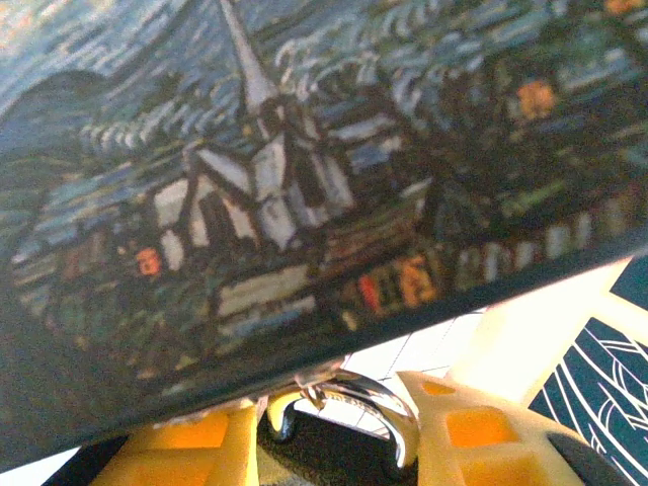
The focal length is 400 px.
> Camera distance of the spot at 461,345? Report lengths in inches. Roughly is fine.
around 24 inches
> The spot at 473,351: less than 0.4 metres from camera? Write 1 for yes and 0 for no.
0
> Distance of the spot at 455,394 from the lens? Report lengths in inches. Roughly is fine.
around 3 inches
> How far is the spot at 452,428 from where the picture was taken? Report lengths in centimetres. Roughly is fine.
around 7 centimetres
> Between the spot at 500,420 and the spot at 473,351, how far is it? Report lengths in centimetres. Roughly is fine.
around 63 centimetres
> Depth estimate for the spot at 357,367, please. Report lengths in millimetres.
around 429 millimetres
